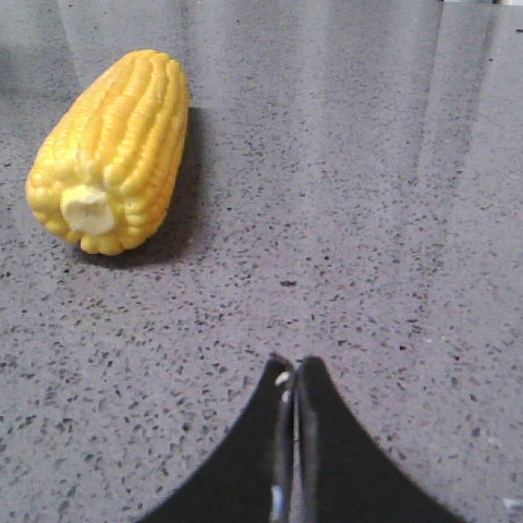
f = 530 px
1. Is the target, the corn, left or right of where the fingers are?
left
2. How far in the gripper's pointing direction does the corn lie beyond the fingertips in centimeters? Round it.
9 cm
